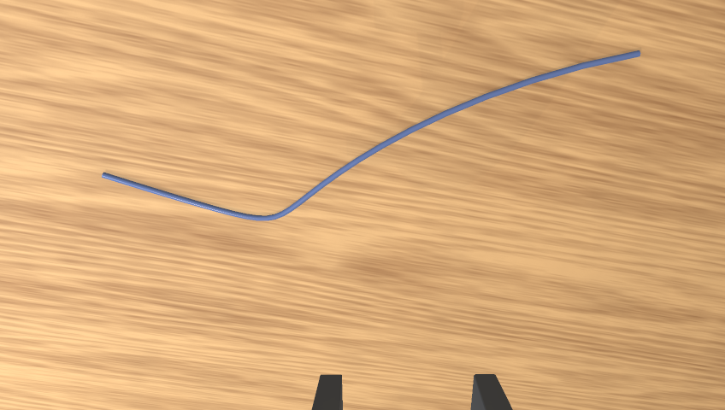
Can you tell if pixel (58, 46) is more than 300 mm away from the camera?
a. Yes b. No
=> a
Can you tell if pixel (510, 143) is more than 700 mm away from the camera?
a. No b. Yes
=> a
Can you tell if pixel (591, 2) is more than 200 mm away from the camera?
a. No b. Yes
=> b
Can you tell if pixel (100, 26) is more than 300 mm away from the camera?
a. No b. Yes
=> b
